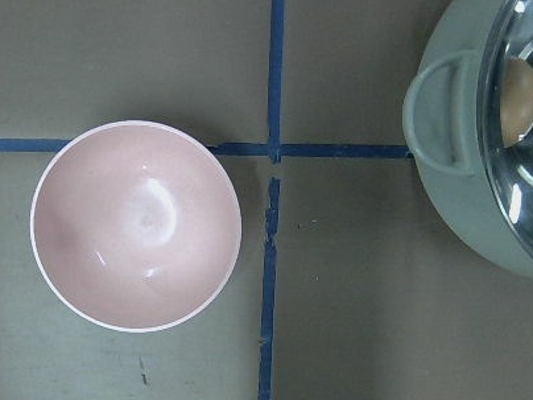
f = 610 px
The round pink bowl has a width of 0.148 m.
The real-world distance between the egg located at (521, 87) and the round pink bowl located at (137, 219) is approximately 0.284 m.
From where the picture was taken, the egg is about 0.394 m away.
